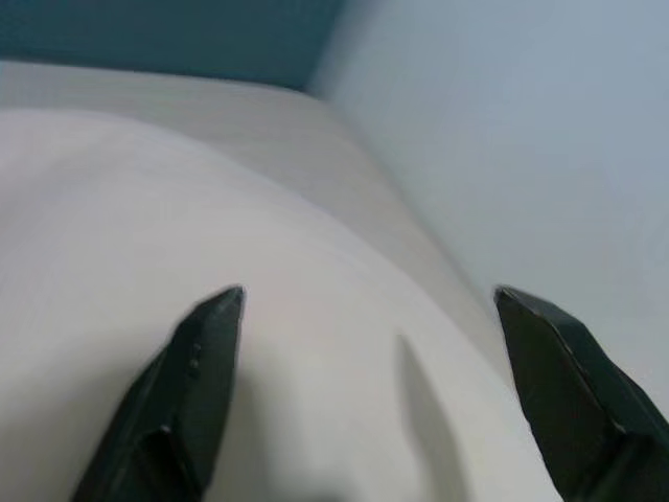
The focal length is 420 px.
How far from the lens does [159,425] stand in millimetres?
65

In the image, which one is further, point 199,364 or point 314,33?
point 314,33

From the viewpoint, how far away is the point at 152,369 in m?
0.08

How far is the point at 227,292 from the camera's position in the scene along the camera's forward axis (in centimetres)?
10.8

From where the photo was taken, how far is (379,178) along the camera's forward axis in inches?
37.14

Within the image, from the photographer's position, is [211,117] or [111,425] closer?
[111,425]

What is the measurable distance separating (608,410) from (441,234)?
83.8 cm

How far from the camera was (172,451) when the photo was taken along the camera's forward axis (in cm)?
6.8

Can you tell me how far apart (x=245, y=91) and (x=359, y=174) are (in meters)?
0.32

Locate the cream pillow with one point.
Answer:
(157, 272)

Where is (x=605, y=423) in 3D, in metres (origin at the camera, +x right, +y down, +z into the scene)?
(0.043, 0.029, 0.068)

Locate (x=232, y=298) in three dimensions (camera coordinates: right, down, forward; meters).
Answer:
(-0.026, 0.013, 0.103)

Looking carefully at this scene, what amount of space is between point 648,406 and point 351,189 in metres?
0.82

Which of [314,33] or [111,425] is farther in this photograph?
[314,33]

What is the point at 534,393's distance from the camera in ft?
0.29

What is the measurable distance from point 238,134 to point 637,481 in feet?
2.83

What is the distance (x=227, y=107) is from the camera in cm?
89.0

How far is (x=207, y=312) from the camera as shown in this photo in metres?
0.09
